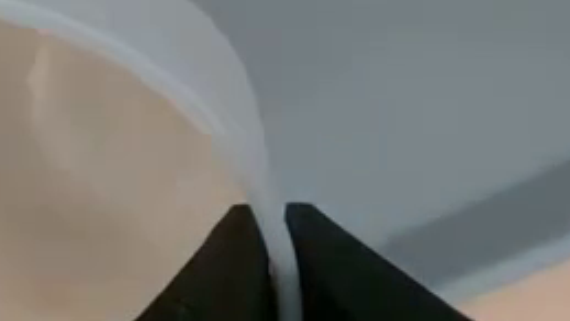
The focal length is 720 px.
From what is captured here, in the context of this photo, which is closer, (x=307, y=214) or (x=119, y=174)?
(x=307, y=214)

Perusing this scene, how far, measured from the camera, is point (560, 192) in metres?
0.23

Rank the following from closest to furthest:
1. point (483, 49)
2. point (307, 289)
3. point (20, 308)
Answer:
point (307, 289), point (20, 308), point (483, 49)

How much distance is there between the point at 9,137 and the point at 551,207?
0.17m

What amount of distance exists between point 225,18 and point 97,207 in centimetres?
8.8

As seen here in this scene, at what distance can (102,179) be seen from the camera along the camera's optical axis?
15.6cm

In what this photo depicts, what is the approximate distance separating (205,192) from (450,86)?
0.10 m

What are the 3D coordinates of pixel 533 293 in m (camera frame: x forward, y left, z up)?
(0.262, -0.086, -0.046)

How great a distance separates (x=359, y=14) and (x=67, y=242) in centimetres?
11.4

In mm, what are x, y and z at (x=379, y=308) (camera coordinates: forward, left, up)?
(73, -9, -15)

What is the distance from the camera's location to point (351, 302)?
75 millimetres

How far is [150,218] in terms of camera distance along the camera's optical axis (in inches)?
6.19

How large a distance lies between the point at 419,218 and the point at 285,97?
0.199ft

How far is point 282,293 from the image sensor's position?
9.0 cm

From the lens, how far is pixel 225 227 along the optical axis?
0.10 m

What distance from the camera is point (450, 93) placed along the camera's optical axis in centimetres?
22.7

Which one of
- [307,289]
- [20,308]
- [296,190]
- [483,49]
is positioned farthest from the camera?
[296,190]

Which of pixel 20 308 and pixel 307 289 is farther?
pixel 20 308

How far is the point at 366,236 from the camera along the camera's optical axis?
0.821 ft

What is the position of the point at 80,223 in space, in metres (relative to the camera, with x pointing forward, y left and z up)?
(0.155, 0.045, -0.014)

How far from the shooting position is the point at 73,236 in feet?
0.51

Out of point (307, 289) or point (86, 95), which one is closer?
point (307, 289)

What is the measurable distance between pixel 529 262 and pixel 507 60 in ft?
0.22
